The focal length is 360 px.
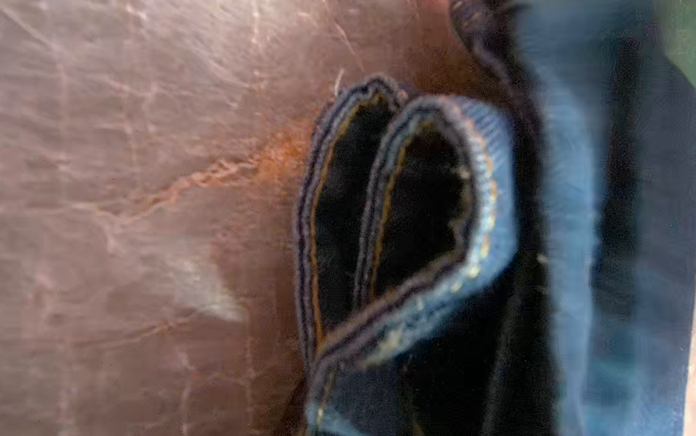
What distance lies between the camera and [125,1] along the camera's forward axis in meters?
0.067

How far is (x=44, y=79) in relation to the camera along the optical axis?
2.45 inches

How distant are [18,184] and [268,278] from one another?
0.163ft

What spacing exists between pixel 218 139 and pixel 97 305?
0.038 m

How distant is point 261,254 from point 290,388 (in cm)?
3.5

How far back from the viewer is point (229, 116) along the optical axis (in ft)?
0.264

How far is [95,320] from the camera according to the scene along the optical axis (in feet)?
0.235

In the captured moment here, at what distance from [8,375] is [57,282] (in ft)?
0.052

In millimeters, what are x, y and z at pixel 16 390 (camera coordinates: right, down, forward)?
(-58, 28, 66)

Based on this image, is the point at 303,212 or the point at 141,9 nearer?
the point at 141,9

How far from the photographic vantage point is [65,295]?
0.224 feet

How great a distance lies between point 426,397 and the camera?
0.283 ft

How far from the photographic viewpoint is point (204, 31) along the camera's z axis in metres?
0.075

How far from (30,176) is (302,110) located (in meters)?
0.054

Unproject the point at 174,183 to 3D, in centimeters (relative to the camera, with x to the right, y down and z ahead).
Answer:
(-3.6, -0.7, 7.6)

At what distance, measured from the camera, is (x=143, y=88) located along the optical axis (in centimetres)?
7.0

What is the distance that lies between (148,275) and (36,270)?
0.057ft

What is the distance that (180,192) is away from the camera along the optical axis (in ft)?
0.252

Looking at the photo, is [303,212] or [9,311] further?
[303,212]

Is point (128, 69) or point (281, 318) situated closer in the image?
point (128, 69)

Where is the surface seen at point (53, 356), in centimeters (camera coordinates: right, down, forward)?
(-5.3, 2.3, 6.9)
